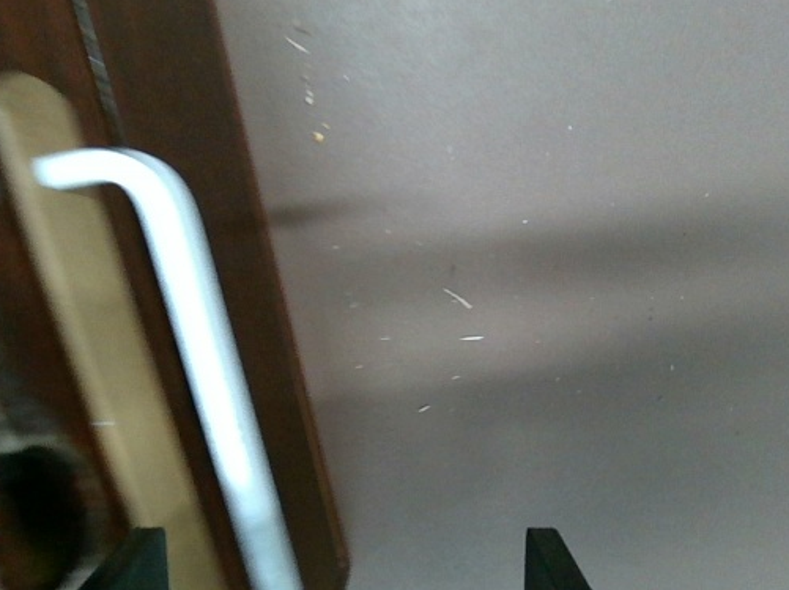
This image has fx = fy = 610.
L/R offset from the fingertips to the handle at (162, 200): 0.047 metres left.
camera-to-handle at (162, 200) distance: 0.156 metres.
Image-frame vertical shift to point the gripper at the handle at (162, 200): Up.
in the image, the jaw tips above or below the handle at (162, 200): Below.
